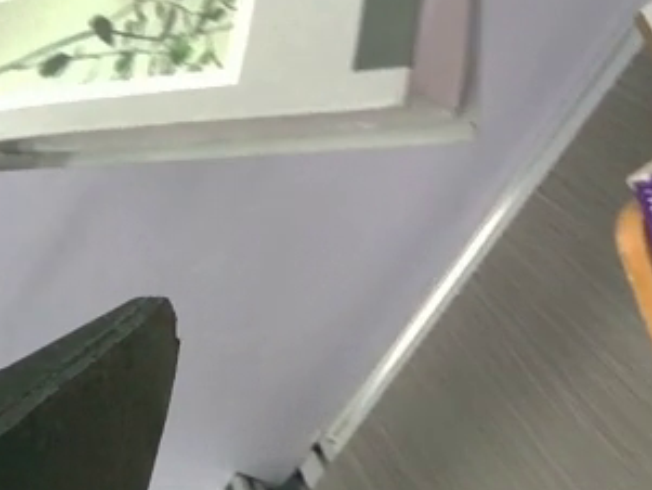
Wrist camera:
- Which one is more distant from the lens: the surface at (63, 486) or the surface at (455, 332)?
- the surface at (455, 332)
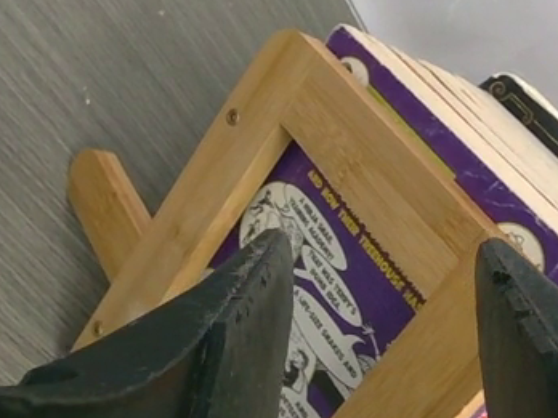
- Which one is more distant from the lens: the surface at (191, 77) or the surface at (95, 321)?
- the surface at (191, 77)
